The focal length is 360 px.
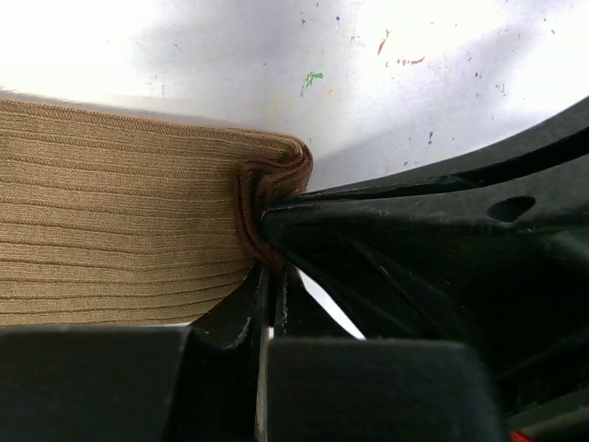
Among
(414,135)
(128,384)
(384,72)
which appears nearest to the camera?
(128,384)

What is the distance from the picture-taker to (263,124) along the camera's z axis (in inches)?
5.00

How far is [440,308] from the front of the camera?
0.305 feet

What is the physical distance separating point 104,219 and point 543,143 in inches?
4.78

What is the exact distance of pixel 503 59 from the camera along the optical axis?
161mm

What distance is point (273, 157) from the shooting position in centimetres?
12.7

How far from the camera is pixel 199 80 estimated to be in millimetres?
111

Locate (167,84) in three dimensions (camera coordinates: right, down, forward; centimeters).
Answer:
(-3.8, -4.2, 10.8)

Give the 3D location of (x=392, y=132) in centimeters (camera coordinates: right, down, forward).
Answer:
(4.2, -3.9, 15.3)

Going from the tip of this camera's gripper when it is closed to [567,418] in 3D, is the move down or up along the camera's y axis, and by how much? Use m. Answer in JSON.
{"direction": "down", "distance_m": 0.026}

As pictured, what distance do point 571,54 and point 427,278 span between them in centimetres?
16.9

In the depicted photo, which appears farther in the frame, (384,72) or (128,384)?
(384,72)

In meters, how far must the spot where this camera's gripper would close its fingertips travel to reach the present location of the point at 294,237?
0.039

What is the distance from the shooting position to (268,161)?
12.5 centimetres

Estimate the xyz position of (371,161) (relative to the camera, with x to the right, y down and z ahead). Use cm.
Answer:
(3.4, -2.7, 15.6)

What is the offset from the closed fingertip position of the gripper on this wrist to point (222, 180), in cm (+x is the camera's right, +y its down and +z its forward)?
(-1.8, -3.2, -2.9)

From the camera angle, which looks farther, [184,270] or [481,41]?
[481,41]

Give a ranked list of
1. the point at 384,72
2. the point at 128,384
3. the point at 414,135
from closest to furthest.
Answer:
the point at 128,384, the point at 384,72, the point at 414,135

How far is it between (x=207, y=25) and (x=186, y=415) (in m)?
0.104

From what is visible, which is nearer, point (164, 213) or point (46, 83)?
point (46, 83)

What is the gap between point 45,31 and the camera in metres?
0.090

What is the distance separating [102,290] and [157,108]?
0.062m

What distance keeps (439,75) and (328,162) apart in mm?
60

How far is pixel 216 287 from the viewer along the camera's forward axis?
5.39 inches

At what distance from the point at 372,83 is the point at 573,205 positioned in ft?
0.308

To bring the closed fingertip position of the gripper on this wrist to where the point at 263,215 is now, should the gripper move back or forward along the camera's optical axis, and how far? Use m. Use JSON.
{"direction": "back", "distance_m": 0.027}

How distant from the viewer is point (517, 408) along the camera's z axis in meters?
0.081
